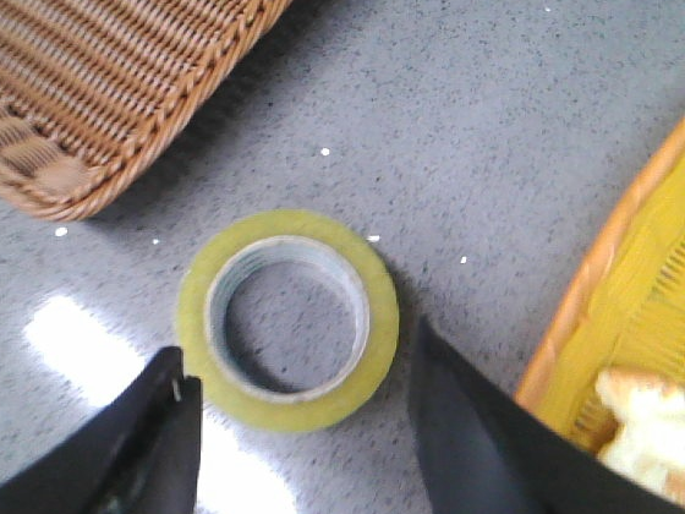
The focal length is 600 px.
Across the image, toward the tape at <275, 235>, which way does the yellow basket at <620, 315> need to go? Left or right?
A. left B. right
A. left
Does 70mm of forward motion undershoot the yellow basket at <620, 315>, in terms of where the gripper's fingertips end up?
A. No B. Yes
B. Yes
